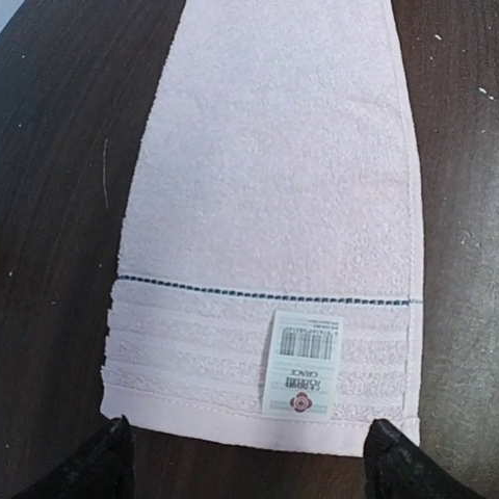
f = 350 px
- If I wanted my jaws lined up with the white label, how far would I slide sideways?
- Right by 26 mm.
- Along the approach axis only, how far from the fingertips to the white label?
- 64 mm.
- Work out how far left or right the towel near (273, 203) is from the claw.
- Right by 12 mm.
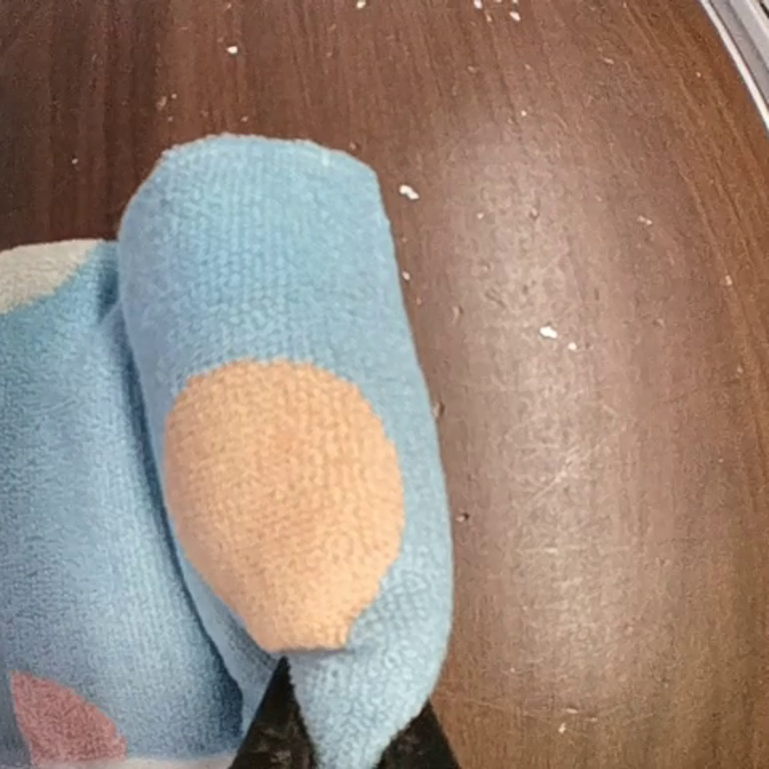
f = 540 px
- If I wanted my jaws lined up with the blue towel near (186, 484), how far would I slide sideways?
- Left by 23 mm.
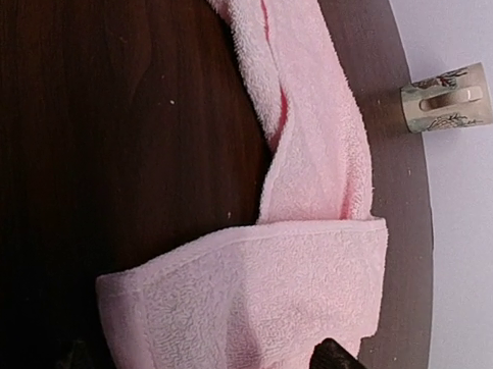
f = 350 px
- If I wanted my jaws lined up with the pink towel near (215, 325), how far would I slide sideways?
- Right by 5 mm.
